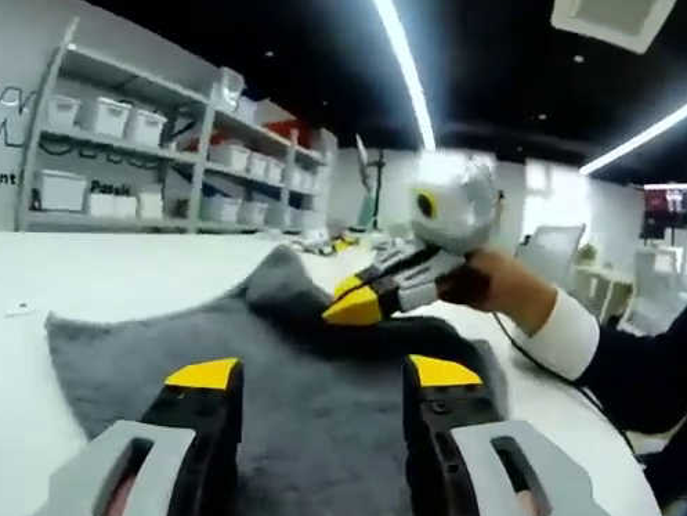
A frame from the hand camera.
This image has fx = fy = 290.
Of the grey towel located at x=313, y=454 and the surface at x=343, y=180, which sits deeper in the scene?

surface at x=343, y=180

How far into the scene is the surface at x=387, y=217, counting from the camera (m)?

6.05

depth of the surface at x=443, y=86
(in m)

3.46

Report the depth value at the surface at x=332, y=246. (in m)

1.08

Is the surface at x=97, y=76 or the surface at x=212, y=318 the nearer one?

surface at x=212, y=318

